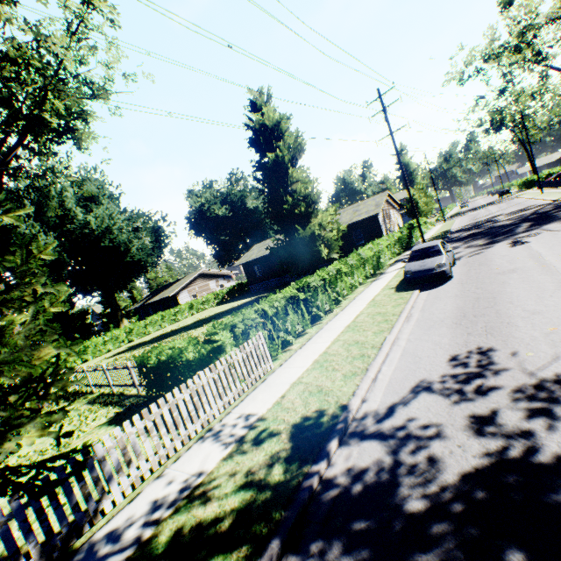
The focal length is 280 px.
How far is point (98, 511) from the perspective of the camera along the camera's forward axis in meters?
4.94

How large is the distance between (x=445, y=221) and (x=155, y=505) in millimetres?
58507

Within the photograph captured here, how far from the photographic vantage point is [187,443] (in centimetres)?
654

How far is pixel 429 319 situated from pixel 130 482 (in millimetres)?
8848

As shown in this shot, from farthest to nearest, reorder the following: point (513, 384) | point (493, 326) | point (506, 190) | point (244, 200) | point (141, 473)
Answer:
point (506, 190), point (244, 200), point (493, 326), point (141, 473), point (513, 384)

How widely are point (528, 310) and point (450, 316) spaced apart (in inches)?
72.8

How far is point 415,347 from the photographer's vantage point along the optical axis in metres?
7.41

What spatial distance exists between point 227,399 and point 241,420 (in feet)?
3.85

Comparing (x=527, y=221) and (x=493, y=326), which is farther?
(x=527, y=221)

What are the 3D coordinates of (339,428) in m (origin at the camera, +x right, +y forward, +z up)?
(1.08, 5.10, -2.69)

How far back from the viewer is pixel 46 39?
37.4 ft

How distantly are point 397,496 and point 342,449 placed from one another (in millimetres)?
1232

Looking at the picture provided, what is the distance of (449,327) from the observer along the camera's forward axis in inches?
311

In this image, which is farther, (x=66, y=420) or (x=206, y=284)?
(x=206, y=284)

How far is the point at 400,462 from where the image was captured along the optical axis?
4.09m

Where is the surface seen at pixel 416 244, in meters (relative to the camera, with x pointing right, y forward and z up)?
(14.62, 30.09, 3.90)

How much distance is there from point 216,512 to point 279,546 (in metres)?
1.25

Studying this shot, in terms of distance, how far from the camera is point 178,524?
13.8ft

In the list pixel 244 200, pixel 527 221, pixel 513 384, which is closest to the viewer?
pixel 513 384

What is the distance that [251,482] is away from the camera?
453cm

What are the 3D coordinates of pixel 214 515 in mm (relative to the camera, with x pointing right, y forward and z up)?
(-975, 4133, -3468)

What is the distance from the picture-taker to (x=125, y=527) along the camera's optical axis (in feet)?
14.8
